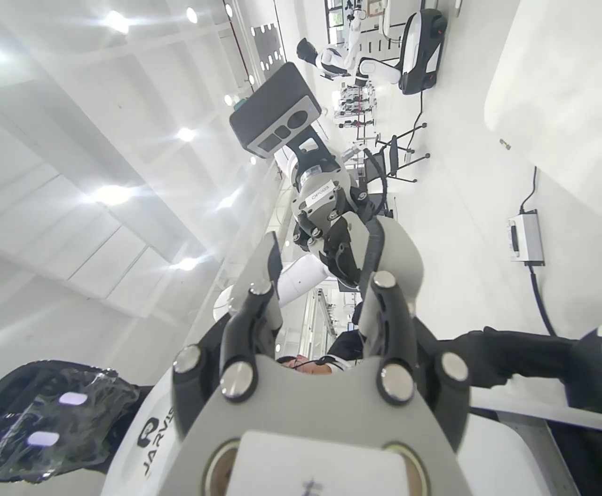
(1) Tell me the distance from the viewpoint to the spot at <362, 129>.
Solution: 5.34 meters
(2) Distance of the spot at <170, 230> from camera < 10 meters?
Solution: yes
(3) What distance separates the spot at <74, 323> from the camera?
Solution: 3.16 meters
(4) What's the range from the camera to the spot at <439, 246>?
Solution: 2.22 meters
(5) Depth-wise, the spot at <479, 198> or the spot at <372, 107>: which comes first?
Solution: the spot at <479, 198>
